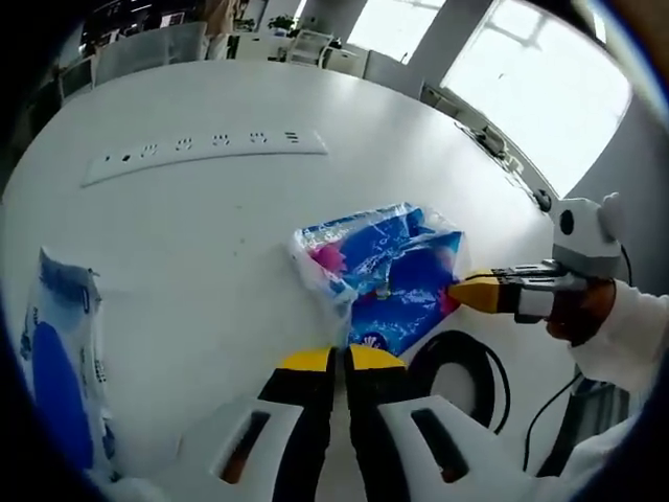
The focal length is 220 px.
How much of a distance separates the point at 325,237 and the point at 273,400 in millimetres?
109

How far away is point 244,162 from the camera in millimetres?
182

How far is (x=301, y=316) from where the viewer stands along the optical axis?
0.126 metres

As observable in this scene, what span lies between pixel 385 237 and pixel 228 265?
0.381ft

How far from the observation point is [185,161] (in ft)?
0.515

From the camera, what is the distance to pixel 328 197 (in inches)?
7.67

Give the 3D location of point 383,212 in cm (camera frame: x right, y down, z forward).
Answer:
(3.7, -3.2, 19.3)

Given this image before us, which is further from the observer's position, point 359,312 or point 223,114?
point 223,114

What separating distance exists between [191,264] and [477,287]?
0.208m

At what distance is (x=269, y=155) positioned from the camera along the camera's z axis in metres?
0.200

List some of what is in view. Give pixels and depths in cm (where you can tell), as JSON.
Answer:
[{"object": "white power strip", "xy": [205, 153], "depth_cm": 17.1}, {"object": "coiled black cable", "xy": [460, 366]}]

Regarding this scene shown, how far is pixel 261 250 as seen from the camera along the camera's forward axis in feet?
0.462

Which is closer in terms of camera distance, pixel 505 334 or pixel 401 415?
pixel 401 415

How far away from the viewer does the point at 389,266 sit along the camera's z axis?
0.500 feet

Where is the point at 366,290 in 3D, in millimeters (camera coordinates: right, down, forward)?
(16, 27, 140)

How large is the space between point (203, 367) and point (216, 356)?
1.1 cm

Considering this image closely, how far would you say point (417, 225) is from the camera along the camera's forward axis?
0.614 ft

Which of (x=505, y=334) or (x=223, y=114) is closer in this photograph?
(x=505, y=334)
